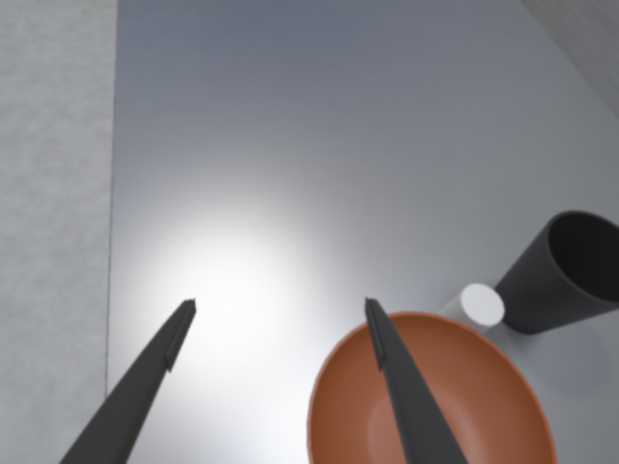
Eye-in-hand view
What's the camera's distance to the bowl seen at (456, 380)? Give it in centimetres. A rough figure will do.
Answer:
The camera is 35 cm from the bowl seen at (456, 380).
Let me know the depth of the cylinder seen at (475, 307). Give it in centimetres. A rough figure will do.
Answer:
About 33 cm.
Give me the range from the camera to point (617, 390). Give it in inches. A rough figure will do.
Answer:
About 15 in.
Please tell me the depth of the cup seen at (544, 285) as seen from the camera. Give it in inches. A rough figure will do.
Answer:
The depth is 13 in.
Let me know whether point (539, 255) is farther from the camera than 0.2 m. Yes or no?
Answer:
Yes.
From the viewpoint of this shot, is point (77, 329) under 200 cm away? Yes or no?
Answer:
Yes.
